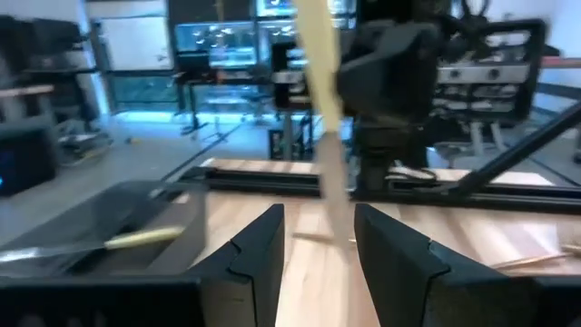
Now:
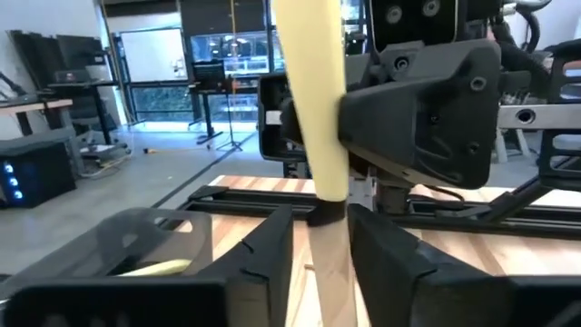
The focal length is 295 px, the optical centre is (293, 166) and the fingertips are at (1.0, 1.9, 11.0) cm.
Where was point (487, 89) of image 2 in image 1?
[428, 58]
